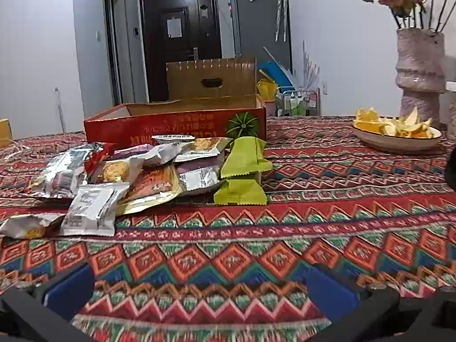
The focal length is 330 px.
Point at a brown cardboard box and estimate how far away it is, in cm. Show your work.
Position in the image: (228, 76)
Edges: (167, 80), (255, 75)
Size in the image = sqrt((255 - 167)^2 + (80 - 75)^2) = 88 px
Real size ≈ 38.6 cm
Depth = focal length * real size / size in the image = 330 * 38.6 / 88 = 144.8 cm
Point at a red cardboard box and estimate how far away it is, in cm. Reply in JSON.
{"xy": [128, 124], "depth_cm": 55.5}
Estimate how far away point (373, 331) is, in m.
0.067
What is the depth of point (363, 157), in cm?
46.4
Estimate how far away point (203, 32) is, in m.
4.504
